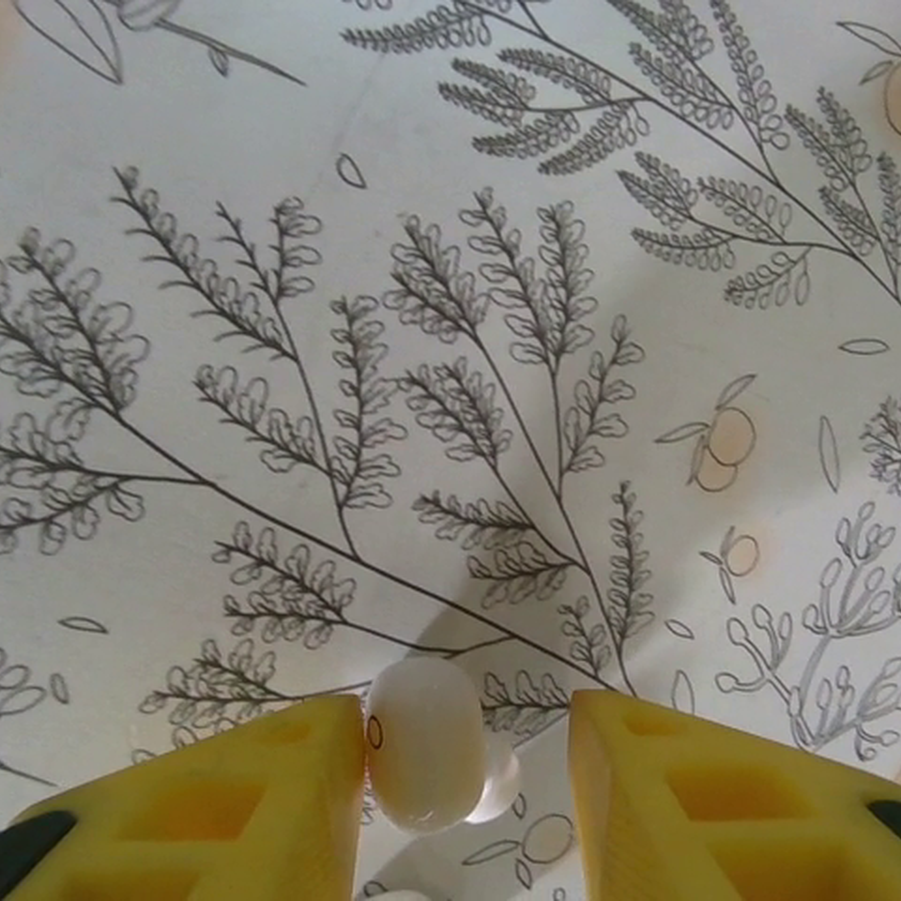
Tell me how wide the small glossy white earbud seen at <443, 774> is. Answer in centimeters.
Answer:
1.5
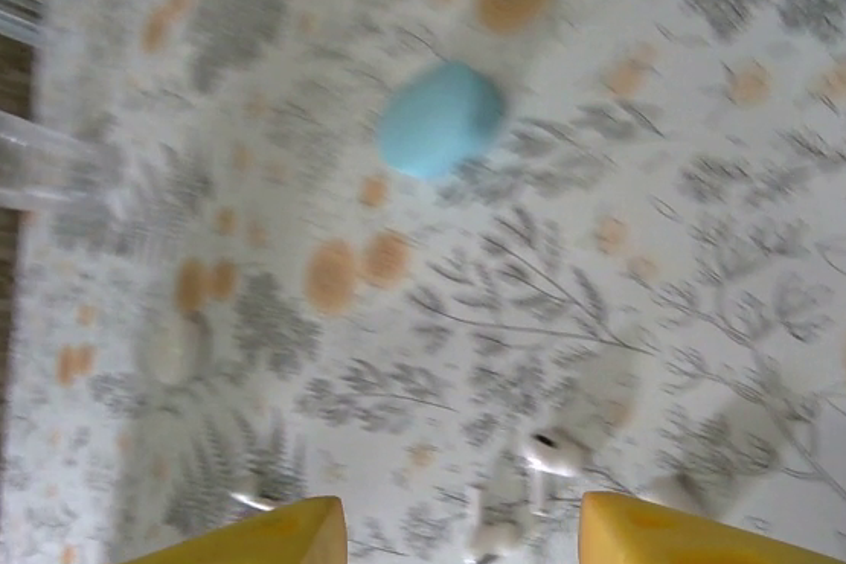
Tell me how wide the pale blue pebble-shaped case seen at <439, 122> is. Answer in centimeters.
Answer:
5.9
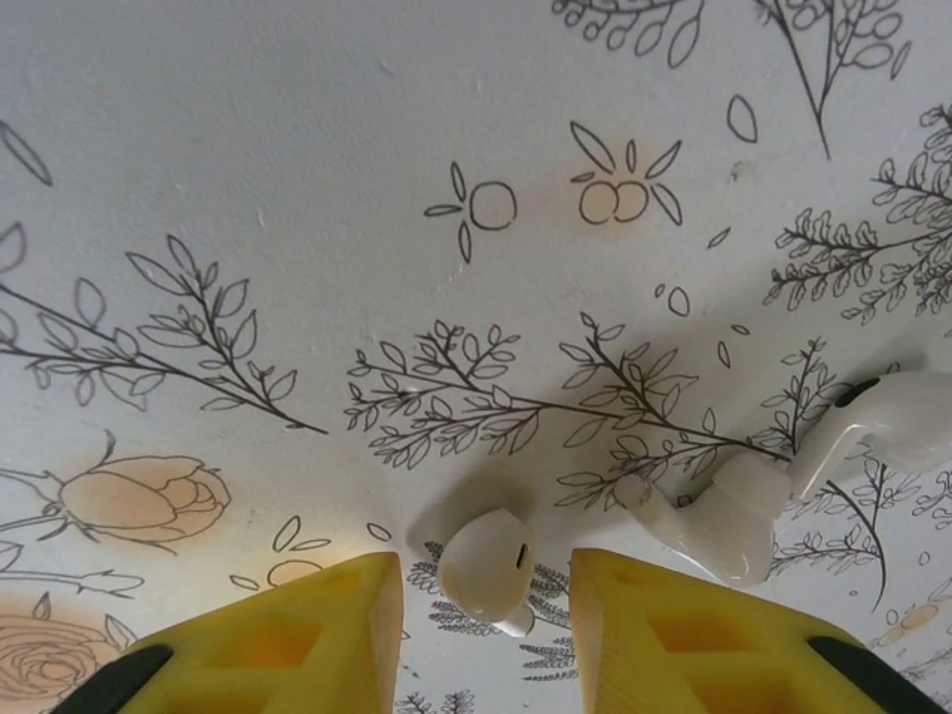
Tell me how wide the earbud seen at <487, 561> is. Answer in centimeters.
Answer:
1.5
